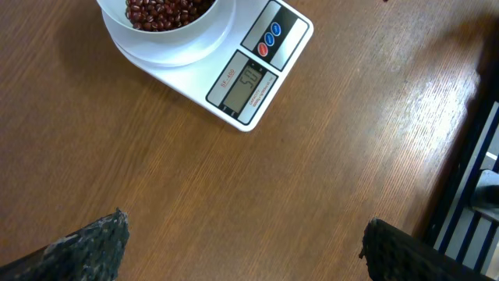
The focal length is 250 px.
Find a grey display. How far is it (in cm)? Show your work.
Location: (248, 80)
Edges: (230, 109), (254, 70)
Size in the image = √((254 - 230)² + (109 - 70)²) = 46 px
Physical size ≈ 5.1 cm
Distance from the camera = focal length × physical size / size in the image = 250 × 5.1 / 46 = 27.7 cm
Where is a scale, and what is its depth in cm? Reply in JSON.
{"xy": [228, 67], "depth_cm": 27.8}
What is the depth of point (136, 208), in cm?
28.0
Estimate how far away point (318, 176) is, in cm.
28.9
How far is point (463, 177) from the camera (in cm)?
28.0
